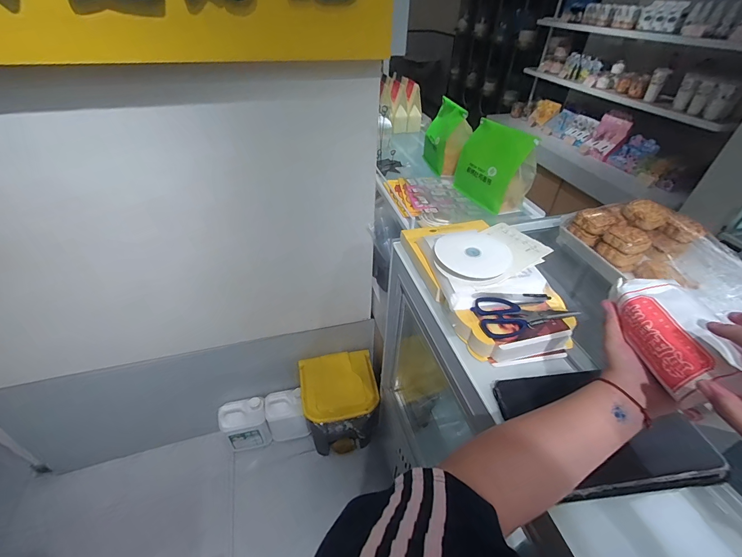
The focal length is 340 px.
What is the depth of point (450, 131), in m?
1.101
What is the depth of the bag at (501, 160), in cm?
95.0
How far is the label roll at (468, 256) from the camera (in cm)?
65.1
